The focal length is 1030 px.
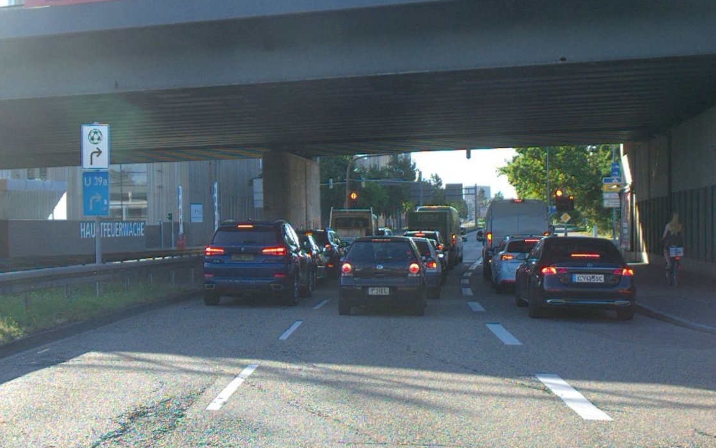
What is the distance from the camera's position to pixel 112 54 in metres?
26.9

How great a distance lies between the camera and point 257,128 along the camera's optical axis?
3781 centimetres

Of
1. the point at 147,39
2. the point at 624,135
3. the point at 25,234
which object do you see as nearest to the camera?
the point at 147,39

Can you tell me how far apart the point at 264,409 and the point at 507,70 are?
57.0 feet

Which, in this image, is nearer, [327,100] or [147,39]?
[147,39]

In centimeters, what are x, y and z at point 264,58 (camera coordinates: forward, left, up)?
(2580, 235, 393)

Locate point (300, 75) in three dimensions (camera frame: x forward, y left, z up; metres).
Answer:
(25.51, 1.42, 3.49)

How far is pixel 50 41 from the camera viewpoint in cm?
2717

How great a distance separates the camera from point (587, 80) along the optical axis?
27.2 m

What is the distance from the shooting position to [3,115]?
31.2m

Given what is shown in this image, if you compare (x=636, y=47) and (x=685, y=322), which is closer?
(x=685, y=322)

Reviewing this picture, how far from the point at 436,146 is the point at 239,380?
131 feet

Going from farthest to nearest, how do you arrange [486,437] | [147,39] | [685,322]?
[147,39] → [685,322] → [486,437]

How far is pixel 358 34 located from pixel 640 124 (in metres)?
20.1

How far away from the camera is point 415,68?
80.4 feet

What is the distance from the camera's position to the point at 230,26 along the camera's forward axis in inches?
1023

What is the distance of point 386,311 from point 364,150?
104 feet

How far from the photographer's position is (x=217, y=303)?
71.3ft

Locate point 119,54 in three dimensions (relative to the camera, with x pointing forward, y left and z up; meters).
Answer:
(26.90, 6.26, 4.23)

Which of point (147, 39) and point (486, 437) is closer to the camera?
point (486, 437)

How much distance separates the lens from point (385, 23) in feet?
81.8

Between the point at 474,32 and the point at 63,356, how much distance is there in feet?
48.0

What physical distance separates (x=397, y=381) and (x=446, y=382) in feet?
1.66
